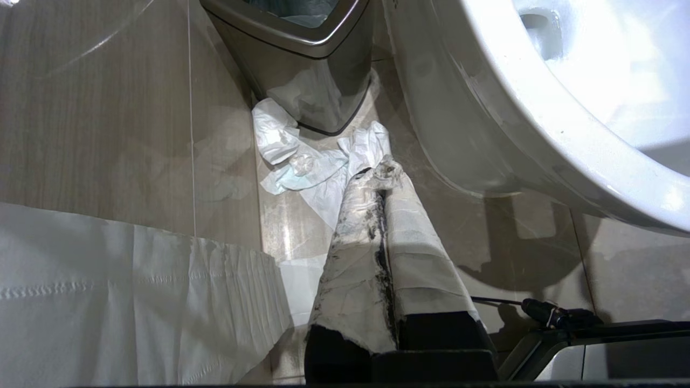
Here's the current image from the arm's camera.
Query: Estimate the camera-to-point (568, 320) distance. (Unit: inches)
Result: 19.5
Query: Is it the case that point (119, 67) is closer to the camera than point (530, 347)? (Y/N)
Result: Y
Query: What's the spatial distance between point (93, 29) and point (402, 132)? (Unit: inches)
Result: 21.7
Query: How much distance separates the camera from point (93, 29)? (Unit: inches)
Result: 13.0
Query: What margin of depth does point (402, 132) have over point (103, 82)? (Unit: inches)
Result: 16.1
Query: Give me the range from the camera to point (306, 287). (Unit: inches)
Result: 27.3
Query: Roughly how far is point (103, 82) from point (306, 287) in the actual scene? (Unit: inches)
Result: 19.1
